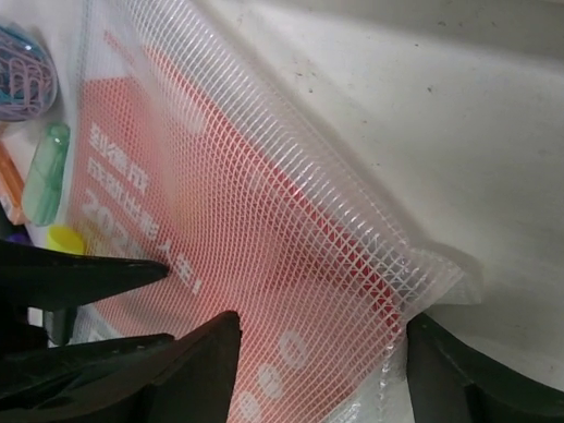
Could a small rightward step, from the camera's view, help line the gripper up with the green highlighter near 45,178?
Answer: no
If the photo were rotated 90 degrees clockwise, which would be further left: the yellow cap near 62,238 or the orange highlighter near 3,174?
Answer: the yellow cap
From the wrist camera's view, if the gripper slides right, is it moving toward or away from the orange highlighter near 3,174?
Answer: away from
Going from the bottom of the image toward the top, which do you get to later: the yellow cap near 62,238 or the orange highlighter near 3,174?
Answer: the orange highlighter
